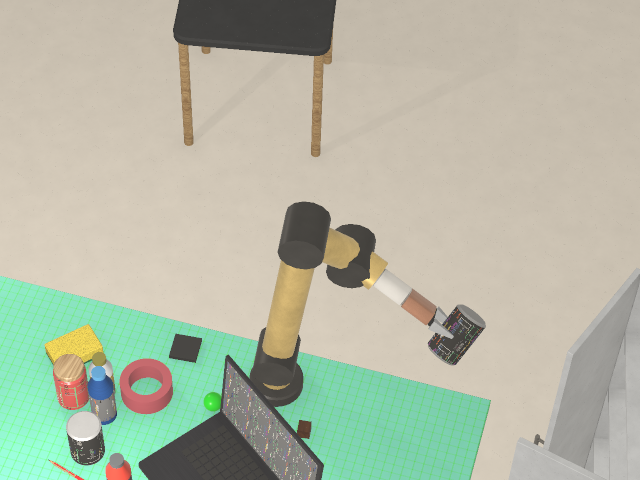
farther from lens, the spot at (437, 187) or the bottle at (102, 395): The spot at (437, 187)
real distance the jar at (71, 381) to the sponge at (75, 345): 0.17 m
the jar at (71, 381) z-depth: 3.59 m
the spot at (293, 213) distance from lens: 3.28 m
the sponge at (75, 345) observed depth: 3.74 m
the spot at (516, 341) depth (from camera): 4.60 m
